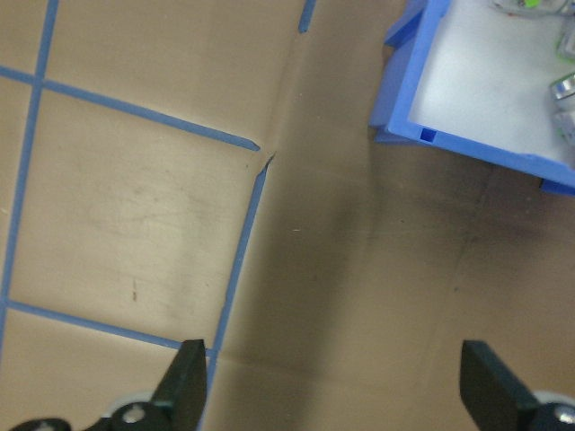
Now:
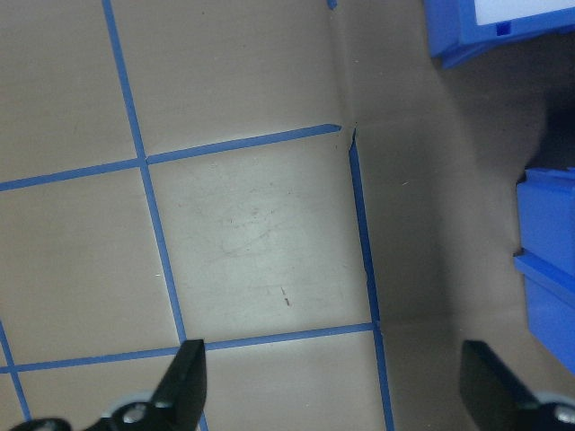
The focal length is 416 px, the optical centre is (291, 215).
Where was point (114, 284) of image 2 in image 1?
out of view
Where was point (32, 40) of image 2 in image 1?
out of view
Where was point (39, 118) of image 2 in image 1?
out of view
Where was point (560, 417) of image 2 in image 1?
on the gripper
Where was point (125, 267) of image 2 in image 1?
out of view
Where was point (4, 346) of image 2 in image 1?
out of view
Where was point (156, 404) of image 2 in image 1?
on the gripper
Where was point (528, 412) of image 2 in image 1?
on the gripper
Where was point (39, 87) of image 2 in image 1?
out of view
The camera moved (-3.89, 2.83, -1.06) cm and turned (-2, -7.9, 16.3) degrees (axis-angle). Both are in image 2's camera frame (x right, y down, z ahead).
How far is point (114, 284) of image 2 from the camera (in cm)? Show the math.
Same point in image 1: out of view, so can't triangulate
Estimated depth ≈ 51.4 cm
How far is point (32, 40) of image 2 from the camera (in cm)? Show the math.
Same point in image 1: out of view, so can't triangulate
Estimated depth ≈ 46.9 cm
